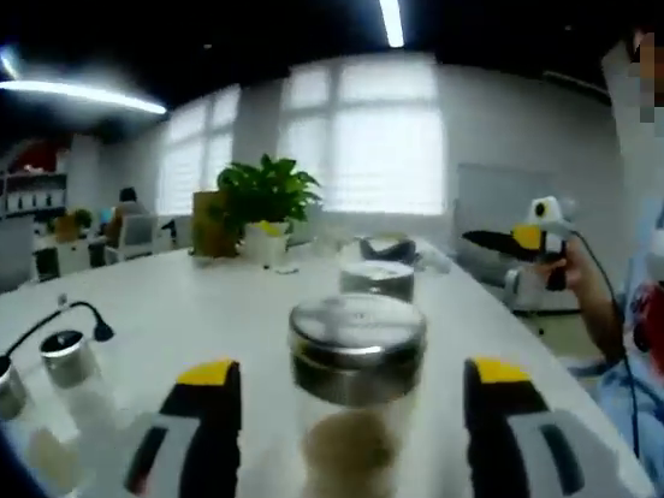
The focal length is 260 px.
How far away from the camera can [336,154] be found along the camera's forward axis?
7.831ft

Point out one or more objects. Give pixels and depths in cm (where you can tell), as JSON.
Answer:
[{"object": "clear glass seasoning bottle", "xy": [357, 416]}, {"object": "white counter", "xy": [201, 316], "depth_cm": 36.7}]

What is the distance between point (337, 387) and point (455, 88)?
2.797 metres

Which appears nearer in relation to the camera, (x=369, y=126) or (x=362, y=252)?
(x=362, y=252)

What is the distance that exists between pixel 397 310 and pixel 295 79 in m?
3.057

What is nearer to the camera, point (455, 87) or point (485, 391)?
point (485, 391)

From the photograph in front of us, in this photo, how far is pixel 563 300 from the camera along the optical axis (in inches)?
70.94

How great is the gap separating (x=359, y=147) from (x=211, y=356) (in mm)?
2376

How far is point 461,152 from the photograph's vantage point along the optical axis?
80.09 inches

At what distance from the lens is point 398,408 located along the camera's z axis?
0.080 m

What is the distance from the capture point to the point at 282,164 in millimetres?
838

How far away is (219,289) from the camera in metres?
0.518

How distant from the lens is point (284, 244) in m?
0.793

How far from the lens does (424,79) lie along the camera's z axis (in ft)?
6.642

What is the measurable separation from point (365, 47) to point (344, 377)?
3053mm

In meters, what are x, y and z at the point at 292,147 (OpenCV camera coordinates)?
(-0.429, -1.076, 2.505)

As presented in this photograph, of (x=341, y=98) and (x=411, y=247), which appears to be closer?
(x=411, y=247)

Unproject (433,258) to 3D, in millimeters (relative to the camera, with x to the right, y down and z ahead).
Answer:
(324, 28, 758)
